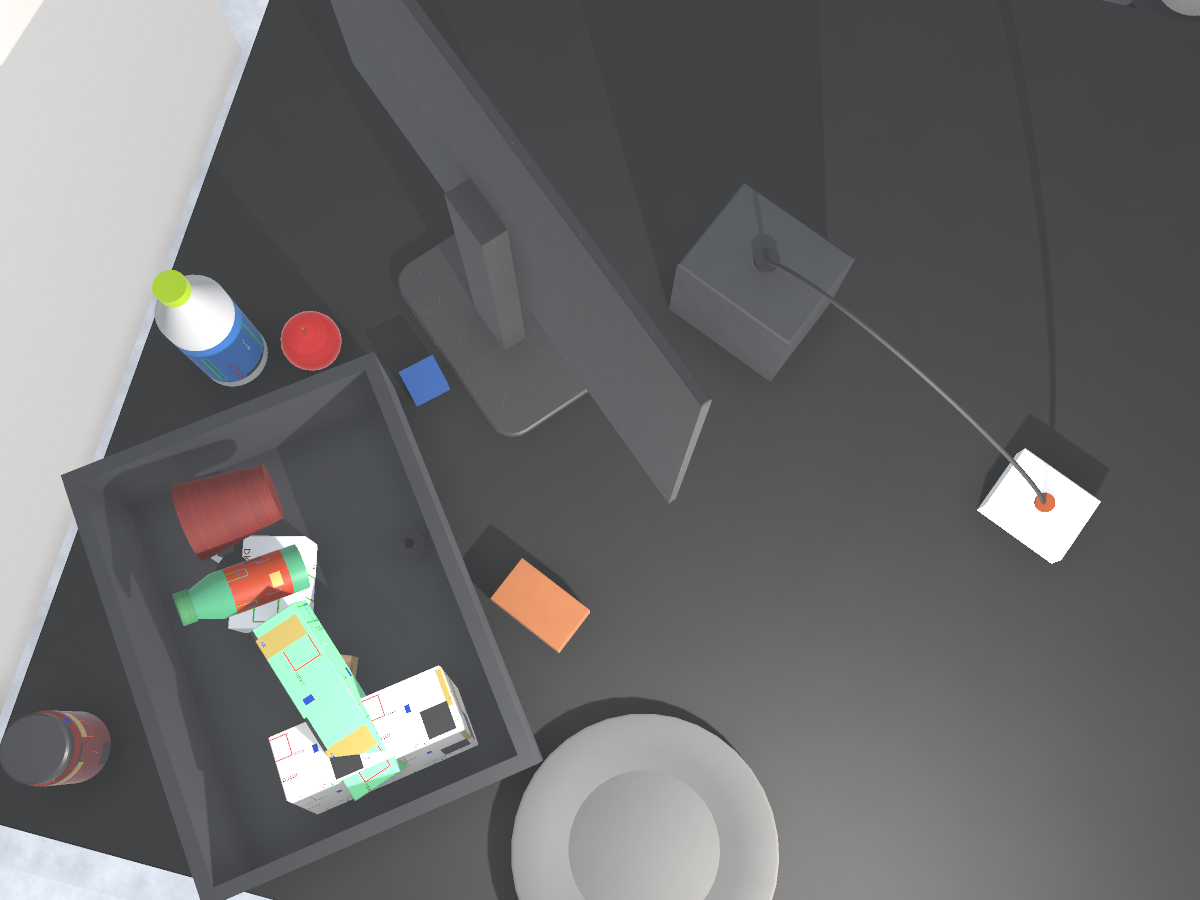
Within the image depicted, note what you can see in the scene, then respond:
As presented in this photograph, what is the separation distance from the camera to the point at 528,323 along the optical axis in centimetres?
122.3

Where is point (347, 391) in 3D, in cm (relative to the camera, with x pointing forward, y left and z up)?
(113.0, 24.0, 5.6)

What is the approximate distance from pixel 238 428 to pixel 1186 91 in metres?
1.06

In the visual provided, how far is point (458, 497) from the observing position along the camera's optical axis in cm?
119.1

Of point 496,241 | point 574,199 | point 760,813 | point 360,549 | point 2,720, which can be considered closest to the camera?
point 496,241

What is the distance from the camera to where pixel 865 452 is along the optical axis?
1204 mm

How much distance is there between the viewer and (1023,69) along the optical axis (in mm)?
1305

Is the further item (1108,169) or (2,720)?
(2,720)

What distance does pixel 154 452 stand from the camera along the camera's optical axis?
107.6 cm

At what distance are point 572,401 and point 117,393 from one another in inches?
37.51

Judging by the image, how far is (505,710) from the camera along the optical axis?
102.6 centimetres

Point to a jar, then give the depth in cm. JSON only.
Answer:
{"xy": [55, 748], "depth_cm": 104.1}

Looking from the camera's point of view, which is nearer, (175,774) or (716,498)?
(175,774)

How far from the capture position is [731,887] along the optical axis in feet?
3.61

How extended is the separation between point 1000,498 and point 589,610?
41.7 cm

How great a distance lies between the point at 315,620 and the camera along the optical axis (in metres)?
1.07

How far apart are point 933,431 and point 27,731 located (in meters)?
0.90

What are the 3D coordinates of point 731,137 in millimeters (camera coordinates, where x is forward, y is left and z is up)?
(1283, -142, 337)

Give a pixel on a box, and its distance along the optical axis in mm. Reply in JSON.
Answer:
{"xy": [324, 691], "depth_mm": 1041}
